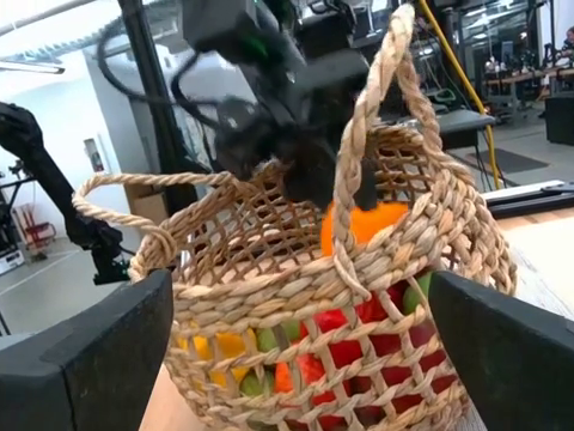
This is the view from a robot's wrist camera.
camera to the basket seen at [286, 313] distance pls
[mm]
191

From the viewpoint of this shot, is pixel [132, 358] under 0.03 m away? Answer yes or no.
No.

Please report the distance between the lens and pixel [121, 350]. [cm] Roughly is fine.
7

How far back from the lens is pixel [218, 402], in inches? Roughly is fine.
9

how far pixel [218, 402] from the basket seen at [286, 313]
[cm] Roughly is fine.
8

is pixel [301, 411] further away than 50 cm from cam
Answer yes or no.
No.

